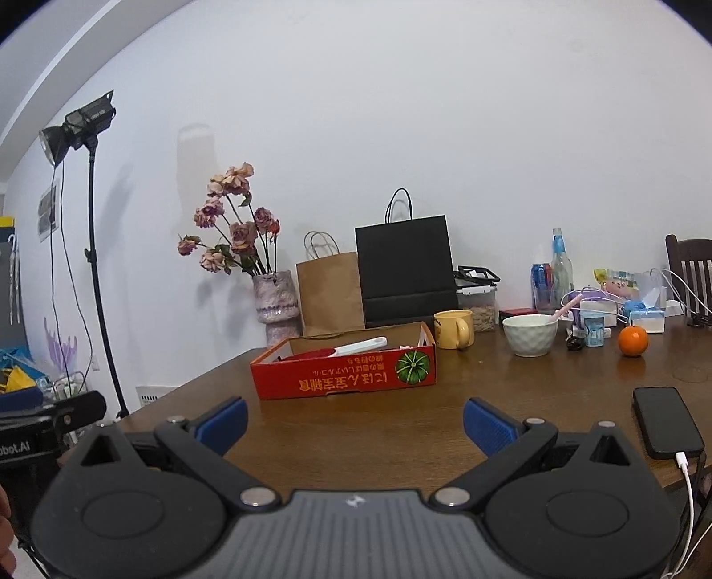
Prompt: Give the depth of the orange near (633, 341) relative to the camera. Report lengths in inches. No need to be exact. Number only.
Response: 18

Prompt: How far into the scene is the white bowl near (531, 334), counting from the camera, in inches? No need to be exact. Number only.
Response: 22

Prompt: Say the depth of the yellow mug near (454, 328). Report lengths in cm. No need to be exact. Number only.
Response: 73

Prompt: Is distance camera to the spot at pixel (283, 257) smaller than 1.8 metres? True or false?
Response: True.

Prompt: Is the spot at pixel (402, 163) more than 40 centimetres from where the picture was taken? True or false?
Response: True.

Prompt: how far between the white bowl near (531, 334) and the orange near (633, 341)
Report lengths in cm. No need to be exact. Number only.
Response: 21

